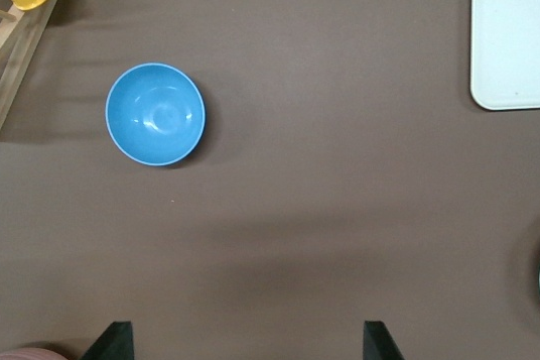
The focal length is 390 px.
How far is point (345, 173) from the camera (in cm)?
56.5
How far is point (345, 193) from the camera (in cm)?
56.9
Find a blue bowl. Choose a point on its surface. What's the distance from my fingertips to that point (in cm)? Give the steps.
Where the fingertips would meet: pixel (249, 329), depth ≈ 16.4 cm
Blue bowl: pixel (155, 112), depth ≈ 55.3 cm
Ahead = object depth - fingertip depth = 55.3 - 16.4 = 38.9 cm
Right of the fingertips ≈ -15.8 cm
Down from the fingertips ≈ -16.1 cm
Straight-line distance = sqrt(ahead^2 + right^2 + down^2) = sqrt(38.9^2 + (-15.8)^2 + (-16.1)^2) = 45.0 cm
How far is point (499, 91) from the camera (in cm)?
53.8
